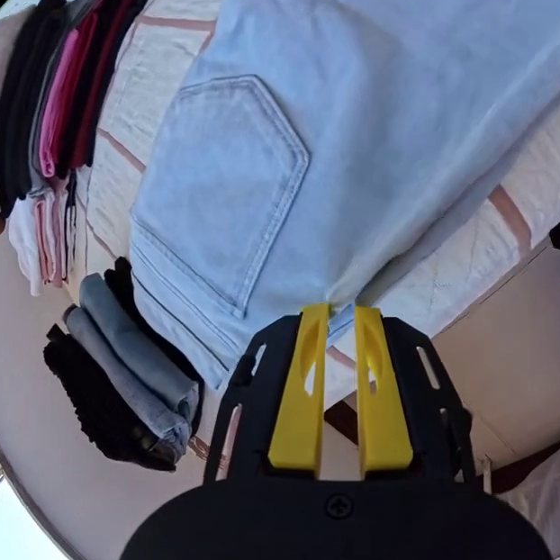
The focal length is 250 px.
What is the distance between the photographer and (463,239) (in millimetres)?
151

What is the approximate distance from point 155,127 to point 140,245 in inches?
6.62

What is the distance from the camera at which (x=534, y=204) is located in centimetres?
11.4

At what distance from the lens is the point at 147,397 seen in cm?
33.3

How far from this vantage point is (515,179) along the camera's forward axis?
4.63 inches

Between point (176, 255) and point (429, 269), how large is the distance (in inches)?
9.32

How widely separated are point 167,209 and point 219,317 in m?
0.12

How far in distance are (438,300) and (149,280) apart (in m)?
0.31

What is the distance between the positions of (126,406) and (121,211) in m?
0.32

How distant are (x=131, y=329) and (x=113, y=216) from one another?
216 mm

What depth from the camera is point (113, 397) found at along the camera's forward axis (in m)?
0.33

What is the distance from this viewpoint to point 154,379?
0.34 metres

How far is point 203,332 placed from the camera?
28.2cm

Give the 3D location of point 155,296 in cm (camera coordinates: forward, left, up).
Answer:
(29.9, 15.6, -1.7)

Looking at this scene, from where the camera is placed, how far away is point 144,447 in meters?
0.32

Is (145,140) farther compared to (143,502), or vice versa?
(143,502)

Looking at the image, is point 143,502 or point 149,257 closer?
point 149,257

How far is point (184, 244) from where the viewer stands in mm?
248

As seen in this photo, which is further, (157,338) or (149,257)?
(157,338)

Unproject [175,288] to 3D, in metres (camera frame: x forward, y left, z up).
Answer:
(0.273, 0.117, -0.007)

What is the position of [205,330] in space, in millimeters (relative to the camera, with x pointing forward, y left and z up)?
(278, 85, -55)
